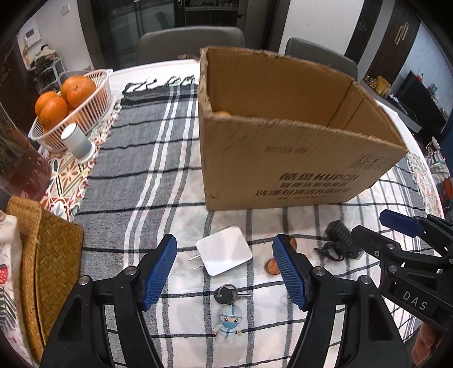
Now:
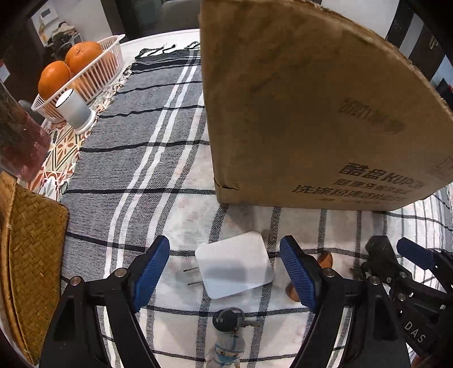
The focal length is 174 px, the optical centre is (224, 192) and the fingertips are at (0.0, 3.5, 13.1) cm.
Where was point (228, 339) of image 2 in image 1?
[228, 308]
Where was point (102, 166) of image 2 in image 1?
[111, 191]
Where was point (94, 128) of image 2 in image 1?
[97, 158]
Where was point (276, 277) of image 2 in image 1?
[256, 259]
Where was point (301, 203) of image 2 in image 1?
[265, 204]
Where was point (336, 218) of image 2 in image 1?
[297, 213]
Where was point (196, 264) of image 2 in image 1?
[197, 254]
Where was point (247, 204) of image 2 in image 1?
[227, 209]
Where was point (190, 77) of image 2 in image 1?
[173, 114]
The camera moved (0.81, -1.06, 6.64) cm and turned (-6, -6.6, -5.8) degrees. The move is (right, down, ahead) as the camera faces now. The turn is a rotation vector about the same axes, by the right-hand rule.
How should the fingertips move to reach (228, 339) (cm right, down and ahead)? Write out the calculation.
Same point in image 1: (228, 308)
Lens distortion: too large to triangulate
Depth ≈ 11.9 cm
Right of the camera ≈ 0.4 cm
Down from the camera ≈ 13.7 cm
Offset = (right, down, depth) − fingertips = (0.4, 13.7, 11.9) − (0.0, 3.5, 13.1) = (0.4, 10.2, -1.2) cm
If I closed now, would that point be between the fingertips? no
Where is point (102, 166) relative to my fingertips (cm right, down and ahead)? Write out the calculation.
Same point in image 1: (111, 191)
Lens distortion: too large to triangulate
Depth ≈ 17.8 cm
Right of the camera ≈ -15.3 cm
Down from the camera ≈ -3.3 cm
Offset = (right, down, depth) − fingertips = (-15.3, -3.3, 17.8) − (0.0, 3.5, 13.1) = (-15.3, -6.8, 4.7) cm
If I closed now, would that point be between the fingertips? no
